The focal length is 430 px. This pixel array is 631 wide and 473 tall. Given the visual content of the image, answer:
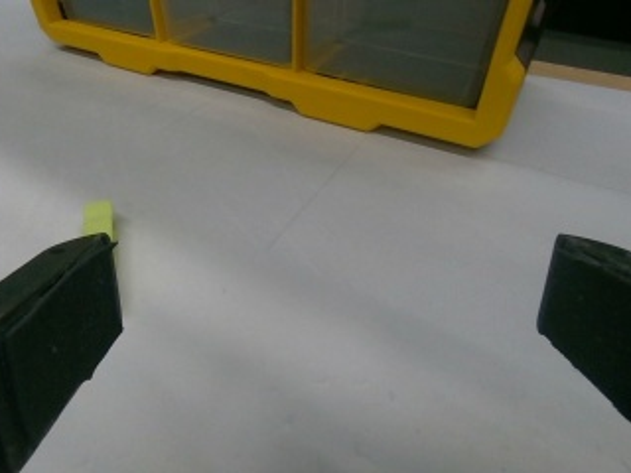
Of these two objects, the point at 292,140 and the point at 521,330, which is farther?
the point at 292,140

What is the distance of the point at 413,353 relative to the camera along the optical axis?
0.534 feet

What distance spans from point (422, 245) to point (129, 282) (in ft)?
0.442

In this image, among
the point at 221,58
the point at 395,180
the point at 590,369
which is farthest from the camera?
the point at 221,58

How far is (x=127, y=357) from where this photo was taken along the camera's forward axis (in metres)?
0.154

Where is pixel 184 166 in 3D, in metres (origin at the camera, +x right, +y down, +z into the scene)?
(-0.077, -0.041, 0.247)

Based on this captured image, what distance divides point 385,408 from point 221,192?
0.140 m

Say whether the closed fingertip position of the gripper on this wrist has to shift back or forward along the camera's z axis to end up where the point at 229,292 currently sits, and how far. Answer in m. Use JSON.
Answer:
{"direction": "forward", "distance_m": 0.067}

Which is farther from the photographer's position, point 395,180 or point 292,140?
point 292,140

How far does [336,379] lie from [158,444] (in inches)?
2.46

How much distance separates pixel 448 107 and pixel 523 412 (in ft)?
0.571

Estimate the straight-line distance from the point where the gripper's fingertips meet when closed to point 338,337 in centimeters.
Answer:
6.3

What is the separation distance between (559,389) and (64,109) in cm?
33.2

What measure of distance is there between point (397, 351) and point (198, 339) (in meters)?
0.076

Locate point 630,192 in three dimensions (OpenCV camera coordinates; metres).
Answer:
(0.173, -0.025, 0.245)

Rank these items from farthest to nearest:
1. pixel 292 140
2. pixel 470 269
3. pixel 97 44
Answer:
pixel 97 44 → pixel 292 140 → pixel 470 269

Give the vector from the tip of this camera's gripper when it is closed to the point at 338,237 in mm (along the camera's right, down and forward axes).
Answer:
(8, -6, 96)

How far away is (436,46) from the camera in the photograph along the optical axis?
24.2 cm

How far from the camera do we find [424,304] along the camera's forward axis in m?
0.181

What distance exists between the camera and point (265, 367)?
0.155 m

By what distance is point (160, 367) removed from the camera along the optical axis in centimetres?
15.3

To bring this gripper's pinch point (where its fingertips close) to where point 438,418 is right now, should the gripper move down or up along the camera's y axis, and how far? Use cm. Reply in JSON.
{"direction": "down", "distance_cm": 5.4}

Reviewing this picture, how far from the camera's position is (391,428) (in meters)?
0.142

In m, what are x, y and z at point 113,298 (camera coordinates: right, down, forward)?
(-0.040, 0.012, 0.083)

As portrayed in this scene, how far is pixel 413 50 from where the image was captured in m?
0.249

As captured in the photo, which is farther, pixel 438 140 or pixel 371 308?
pixel 438 140

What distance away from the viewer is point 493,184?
0.246 m
